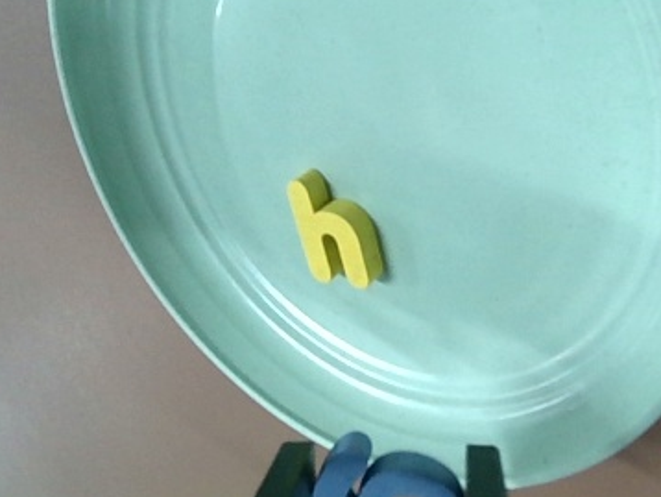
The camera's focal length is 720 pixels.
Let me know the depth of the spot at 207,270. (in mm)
253
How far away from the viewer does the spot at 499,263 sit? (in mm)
183
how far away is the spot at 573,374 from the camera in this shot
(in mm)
175
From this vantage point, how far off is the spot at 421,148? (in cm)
18.3
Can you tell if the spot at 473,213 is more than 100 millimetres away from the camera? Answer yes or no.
Yes
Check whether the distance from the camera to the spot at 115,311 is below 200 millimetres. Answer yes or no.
No
